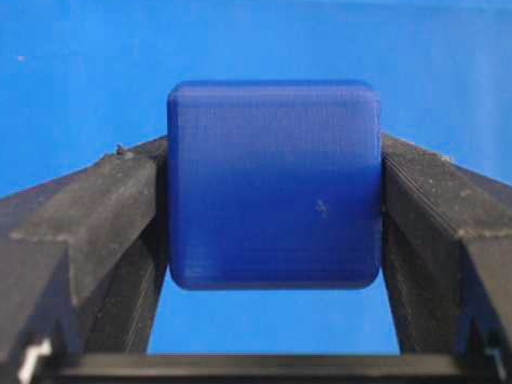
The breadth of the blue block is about 1.7 in.
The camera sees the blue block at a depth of 5.4 in.
